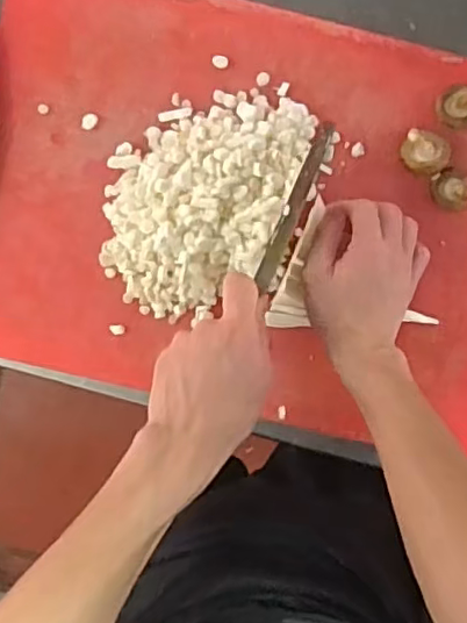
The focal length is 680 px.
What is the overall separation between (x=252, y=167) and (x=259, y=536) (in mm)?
288

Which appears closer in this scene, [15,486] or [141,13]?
[141,13]

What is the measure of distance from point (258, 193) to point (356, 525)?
0.278m

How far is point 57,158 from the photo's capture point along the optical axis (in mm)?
606

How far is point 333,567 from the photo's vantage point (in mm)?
498

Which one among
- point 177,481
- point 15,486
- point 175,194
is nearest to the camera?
point 177,481

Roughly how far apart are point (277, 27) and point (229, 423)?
341mm

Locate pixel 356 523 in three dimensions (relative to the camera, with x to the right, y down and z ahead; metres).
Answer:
(0.099, 0.168, 0.550)

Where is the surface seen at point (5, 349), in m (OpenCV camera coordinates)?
(-0.197, 0.031, 0.632)

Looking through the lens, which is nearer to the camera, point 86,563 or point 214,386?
point 86,563

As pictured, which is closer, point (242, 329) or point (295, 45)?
point (242, 329)

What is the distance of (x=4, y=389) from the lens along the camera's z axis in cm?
150.7

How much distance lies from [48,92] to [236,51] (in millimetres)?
166

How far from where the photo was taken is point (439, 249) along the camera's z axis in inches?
22.88

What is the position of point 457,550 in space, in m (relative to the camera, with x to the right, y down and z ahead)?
(0.130, 0.139, 0.396)

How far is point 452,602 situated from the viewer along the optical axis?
39.0 centimetres

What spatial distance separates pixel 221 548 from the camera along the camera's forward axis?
20.20 inches

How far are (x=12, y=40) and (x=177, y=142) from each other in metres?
0.168

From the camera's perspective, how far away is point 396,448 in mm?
454

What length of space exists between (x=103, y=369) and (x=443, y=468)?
1.035 ft

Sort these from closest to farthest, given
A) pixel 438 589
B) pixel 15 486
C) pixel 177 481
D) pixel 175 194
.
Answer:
pixel 438 589, pixel 177 481, pixel 175 194, pixel 15 486

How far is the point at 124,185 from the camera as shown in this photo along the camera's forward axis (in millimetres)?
587

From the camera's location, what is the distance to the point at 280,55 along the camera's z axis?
1.901 feet
